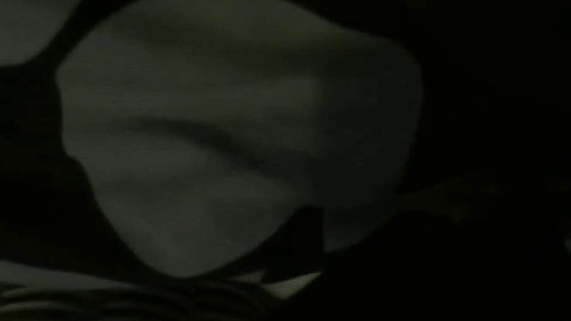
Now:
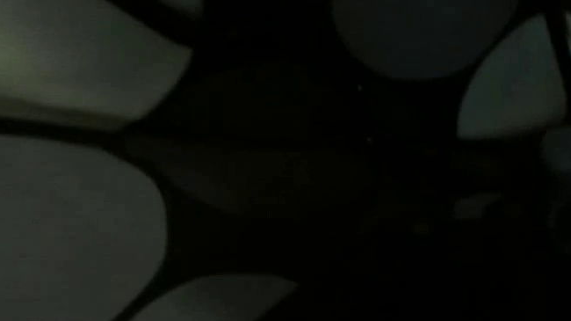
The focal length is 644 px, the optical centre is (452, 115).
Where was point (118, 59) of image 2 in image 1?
out of view
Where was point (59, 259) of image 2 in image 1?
out of view
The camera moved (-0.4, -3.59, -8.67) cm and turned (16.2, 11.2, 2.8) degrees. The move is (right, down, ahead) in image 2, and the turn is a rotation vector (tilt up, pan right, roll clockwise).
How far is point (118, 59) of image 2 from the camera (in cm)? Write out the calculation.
Match in image 1: out of view, so can't triangulate
Estimated depth ~ 16.5 cm
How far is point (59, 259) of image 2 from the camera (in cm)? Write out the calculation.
Match in image 1: out of view, so can't triangulate
Estimated depth ~ 19.1 cm
